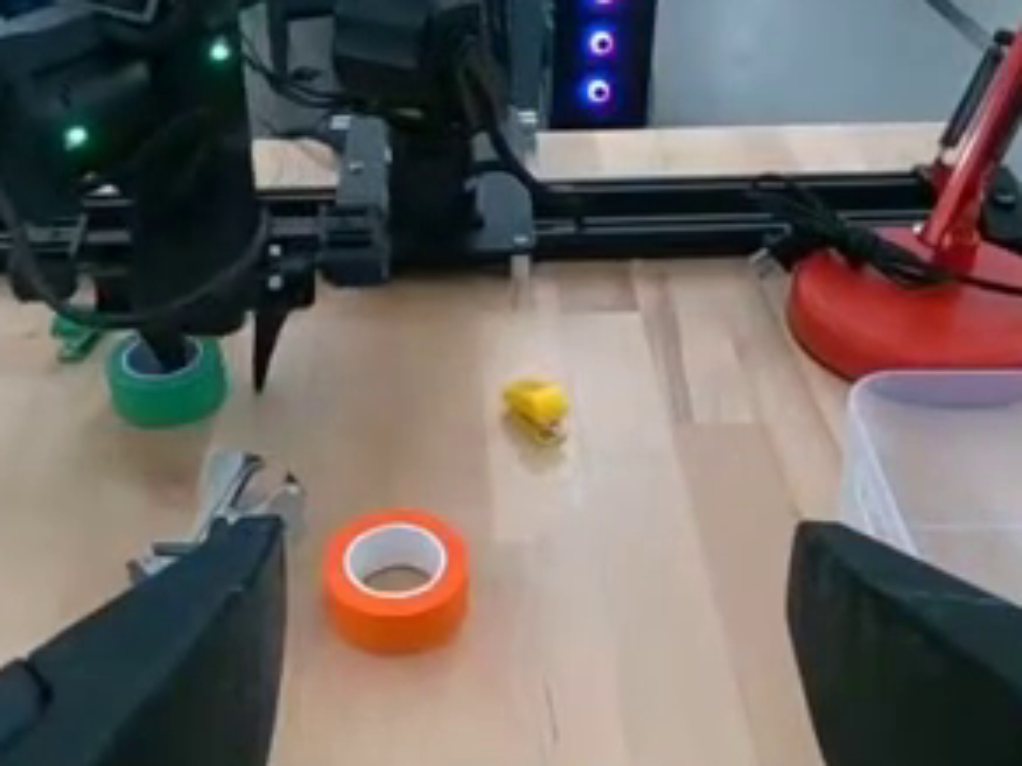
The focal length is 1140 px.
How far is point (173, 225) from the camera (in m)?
0.504
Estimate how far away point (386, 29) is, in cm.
61.3
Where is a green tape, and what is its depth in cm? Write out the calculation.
Pixel: (162, 400)
Endpoints: (110, 383), (225, 383)
Size in pixels = 225 - 110 = 115 px
Physical size: about 5.8 cm
Depth = focal length * physical size / size in pixels = 1140 * 5.8 / 115 = 57.5 cm
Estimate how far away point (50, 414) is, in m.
0.605
